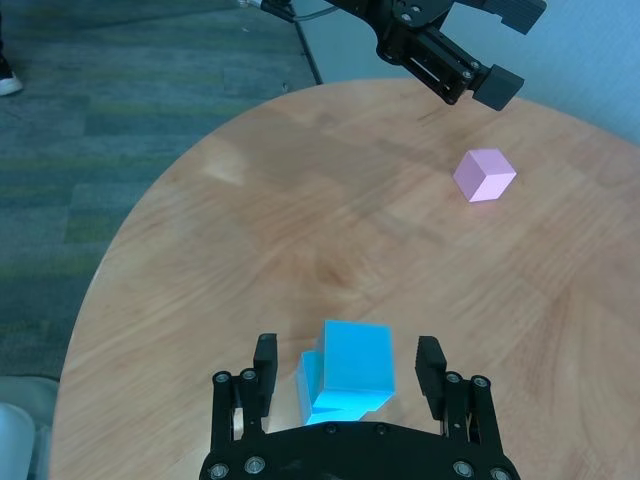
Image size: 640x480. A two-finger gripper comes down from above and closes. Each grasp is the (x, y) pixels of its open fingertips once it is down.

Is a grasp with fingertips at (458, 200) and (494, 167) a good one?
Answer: Yes

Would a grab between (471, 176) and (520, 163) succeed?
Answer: No

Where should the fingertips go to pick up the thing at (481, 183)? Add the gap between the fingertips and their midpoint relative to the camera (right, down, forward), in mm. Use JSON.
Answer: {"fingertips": [[455, 160], [502, 207]], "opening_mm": 59, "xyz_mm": [133, -50, 333]}

